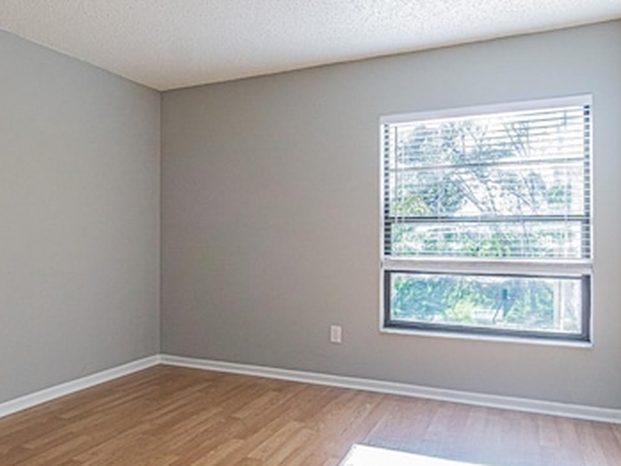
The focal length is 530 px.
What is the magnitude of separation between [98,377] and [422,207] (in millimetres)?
2882

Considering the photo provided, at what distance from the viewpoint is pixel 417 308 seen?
3.97 m

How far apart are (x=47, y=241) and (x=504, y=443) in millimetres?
3304

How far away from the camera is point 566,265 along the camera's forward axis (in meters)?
3.55

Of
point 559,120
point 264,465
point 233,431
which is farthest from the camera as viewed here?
point 559,120

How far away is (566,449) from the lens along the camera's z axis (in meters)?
2.87

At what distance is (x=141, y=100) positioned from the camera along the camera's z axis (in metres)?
4.71

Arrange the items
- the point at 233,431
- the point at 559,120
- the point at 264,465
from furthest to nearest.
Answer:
the point at 559,120 → the point at 233,431 → the point at 264,465

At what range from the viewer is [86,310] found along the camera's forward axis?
13.2ft

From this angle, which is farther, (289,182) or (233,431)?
(289,182)

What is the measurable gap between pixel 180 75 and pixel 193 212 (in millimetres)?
1157

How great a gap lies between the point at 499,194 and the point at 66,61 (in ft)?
10.7

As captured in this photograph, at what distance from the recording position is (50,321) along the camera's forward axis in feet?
12.1

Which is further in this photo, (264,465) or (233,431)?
(233,431)

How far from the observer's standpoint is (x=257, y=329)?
4.43 m

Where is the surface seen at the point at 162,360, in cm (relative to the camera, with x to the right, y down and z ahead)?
(-140, 121, 479)

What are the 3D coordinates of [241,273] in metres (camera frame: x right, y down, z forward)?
(-0.61, 0.36, 4.53)

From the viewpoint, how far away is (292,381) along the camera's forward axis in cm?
422

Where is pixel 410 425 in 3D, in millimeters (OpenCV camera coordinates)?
(615, 1209, 3206)

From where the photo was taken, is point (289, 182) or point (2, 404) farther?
point (289, 182)

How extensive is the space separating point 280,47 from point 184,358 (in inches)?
109

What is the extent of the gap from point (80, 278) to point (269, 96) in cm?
212

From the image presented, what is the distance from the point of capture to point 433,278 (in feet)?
12.9
